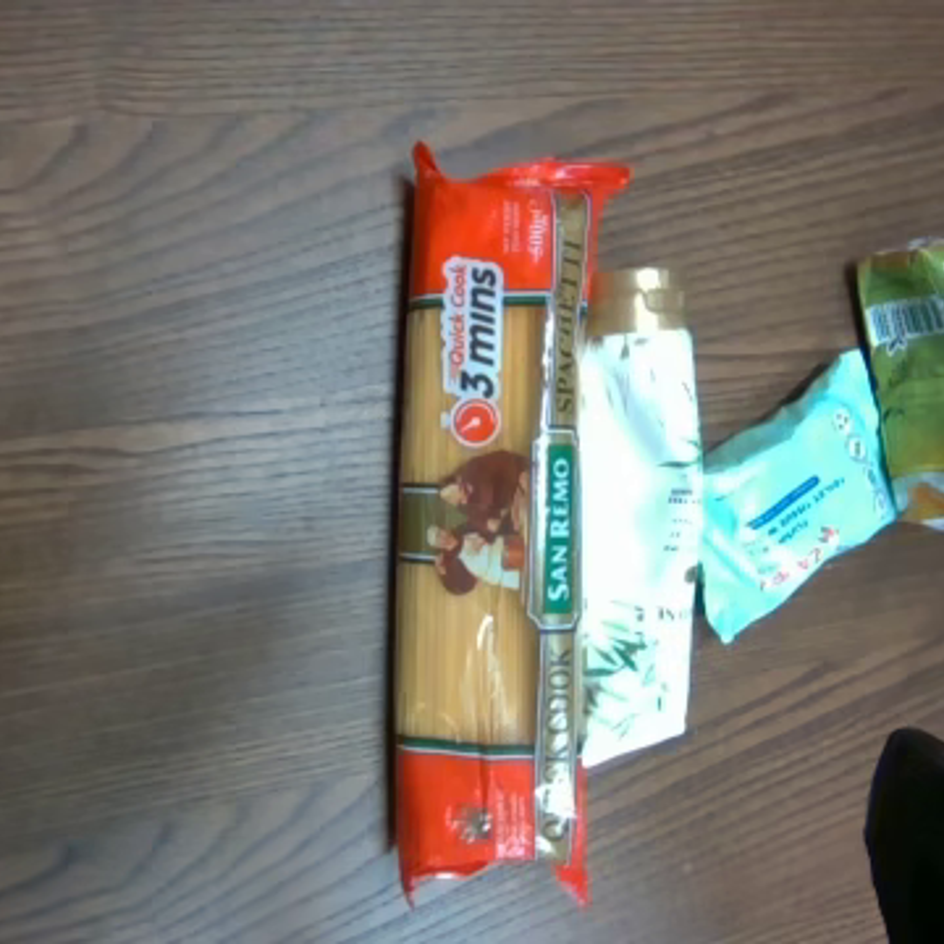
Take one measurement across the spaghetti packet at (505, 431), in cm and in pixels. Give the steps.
Real size ~ 28.3 cm
Endpoints: (480, 868), (521, 166)
Size in pixels = sqrt((521 - 480)**2 + (868 - 166)**2) = 703 px
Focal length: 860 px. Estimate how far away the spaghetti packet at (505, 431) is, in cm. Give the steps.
Distance from the camera = focal length * real size / size in pixels = 860 * 28.3 / 703 = 34.6 cm
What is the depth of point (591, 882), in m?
0.394
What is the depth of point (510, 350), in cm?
33.6
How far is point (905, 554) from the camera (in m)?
0.435
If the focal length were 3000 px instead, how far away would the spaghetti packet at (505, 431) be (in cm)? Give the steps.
Distance from the camera = focal length * real size / size in pixels = 3000 * 28.3 / 703 = 120.8 cm
